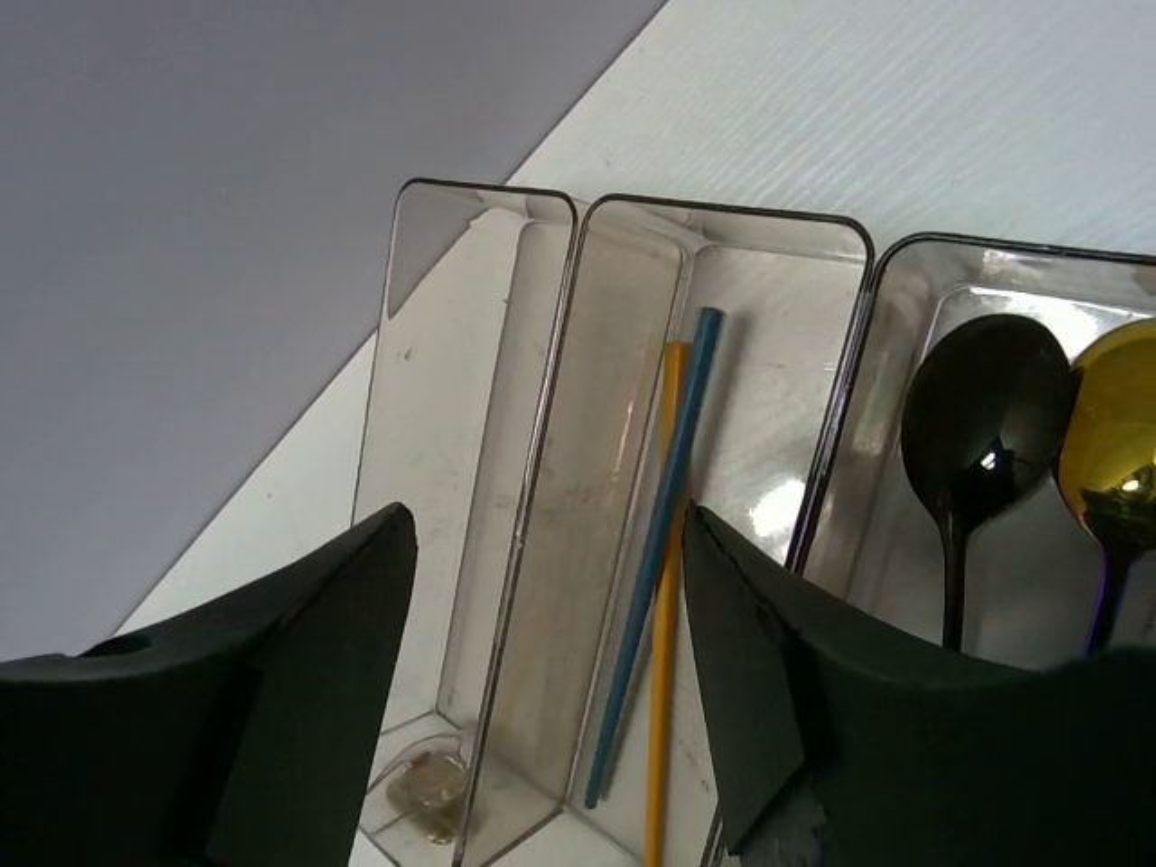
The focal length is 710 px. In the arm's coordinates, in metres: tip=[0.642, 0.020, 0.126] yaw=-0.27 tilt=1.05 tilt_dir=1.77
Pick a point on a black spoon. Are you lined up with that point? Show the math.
Black spoon: pixel (985, 434)
Where the gripper would land if it went straight down: (751, 496)
Offset right in the image ≈ 0.067 m
Offset up in the image ≈ 0.020 m
Image right, in the arm's axes = (cos(yaw), sin(yaw)) = (cos(-0.27), sin(-0.27)) = (0.964, -0.267)
Image up, in the arm's axes = (-sin(yaw), cos(yaw)) = (0.267, 0.964)
Move = offset right × image right + offset up × image up = 0.067 × (0.964, -0.267) + 0.020 × (0.267, 0.964) = (0.070, 0.001) m
New position = tip + move = (0.642, 0.020) + (0.070, 0.001) = (0.712, 0.021) m
Length of the move = √(0.070² + 0.001²) = 0.070 m
Lined up (within 0.02 m)? 0.070 ≥ 0.02, so no
